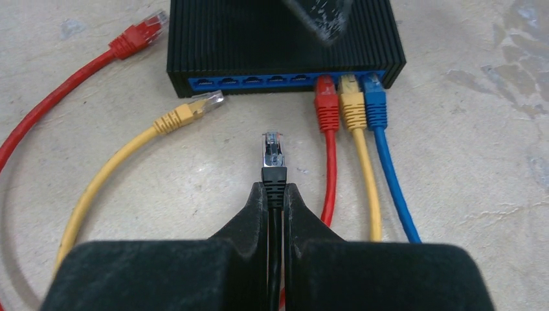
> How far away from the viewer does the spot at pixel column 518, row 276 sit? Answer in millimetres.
Estimated at 155 millimetres.
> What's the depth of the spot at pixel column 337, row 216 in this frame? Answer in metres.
Its depth is about 0.161 metres.
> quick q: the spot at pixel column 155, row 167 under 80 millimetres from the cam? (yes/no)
No
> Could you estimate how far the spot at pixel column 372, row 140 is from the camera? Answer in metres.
The spot at pixel column 372, row 140 sits about 0.177 metres away.
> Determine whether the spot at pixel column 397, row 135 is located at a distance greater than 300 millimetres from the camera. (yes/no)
No
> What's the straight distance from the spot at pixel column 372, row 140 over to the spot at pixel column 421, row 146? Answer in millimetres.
Roughly 31 millimetres in a straight line.
